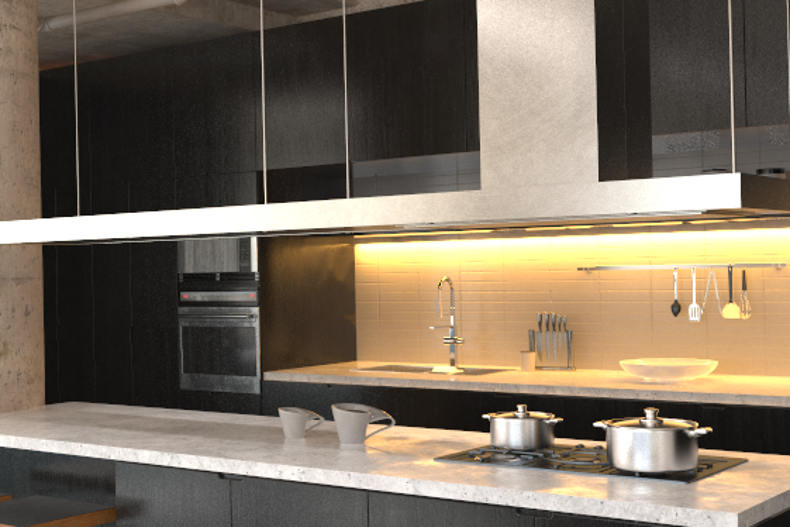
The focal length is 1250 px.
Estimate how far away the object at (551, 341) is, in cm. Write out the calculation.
Edge pixels: (551, 312), (551, 367)
Physical size: about 32.1 cm
Size in the image = 367 - 312 = 55 px
Depth = focal length * physical size / size in the image = 1250 * 32.1 / 55 = 729.5 cm
